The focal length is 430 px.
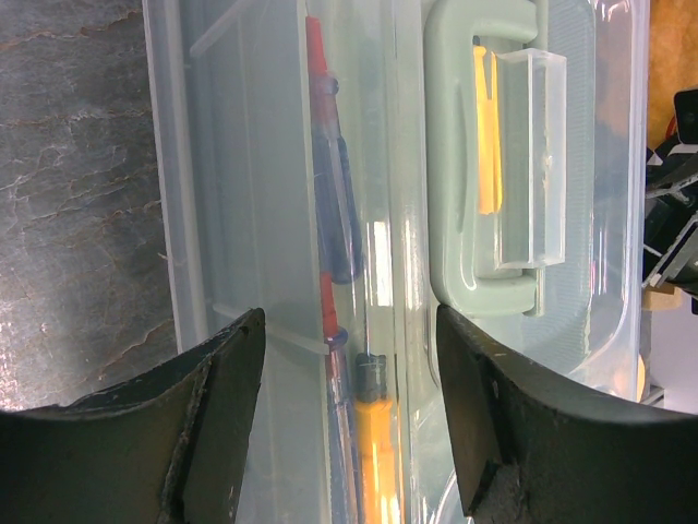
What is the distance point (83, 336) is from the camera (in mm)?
266

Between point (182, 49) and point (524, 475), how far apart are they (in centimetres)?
17.8

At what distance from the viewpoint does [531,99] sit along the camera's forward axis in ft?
0.52

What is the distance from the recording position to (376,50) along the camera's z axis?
0.12m

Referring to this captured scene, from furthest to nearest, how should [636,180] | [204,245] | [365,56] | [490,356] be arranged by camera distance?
1. [636,180]
2. [204,245]
3. [365,56]
4. [490,356]

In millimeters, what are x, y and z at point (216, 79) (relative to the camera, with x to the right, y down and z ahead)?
(-50, -66, 152)

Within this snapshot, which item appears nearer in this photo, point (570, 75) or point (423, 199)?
point (423, 199)

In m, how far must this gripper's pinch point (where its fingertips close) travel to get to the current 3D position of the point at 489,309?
0.05

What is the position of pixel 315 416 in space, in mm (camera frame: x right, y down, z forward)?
(-13, 48, 134)

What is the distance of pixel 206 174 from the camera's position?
16.5 cm

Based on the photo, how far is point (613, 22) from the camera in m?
0.19

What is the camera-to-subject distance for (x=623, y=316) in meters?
0.21

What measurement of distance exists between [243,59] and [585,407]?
0.13 metres

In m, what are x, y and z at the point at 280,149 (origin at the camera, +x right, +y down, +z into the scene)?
(-0.022, -0.034, 0.128)

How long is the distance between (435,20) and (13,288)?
0.27 meters

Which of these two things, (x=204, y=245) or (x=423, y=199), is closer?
(x=423, y=199)

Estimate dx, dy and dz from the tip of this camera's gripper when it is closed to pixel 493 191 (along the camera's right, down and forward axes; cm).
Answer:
(5.3, -4.6, 0.7)

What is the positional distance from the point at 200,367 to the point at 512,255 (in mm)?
120

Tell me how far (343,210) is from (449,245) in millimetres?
39

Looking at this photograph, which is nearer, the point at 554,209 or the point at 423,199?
the point at 423,199

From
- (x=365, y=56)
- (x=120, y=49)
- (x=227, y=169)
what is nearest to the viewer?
(x=365, y=56)

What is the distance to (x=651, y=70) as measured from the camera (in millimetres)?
459

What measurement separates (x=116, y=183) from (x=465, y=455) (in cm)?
26.1

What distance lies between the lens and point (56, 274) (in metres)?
0.26

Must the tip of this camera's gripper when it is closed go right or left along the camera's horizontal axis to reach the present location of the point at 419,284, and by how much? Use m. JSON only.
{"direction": "right", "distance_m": 0.023}

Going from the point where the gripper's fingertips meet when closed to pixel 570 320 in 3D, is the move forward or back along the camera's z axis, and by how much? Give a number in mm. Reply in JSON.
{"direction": "forward", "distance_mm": 50}

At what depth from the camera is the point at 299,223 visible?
0.13 m
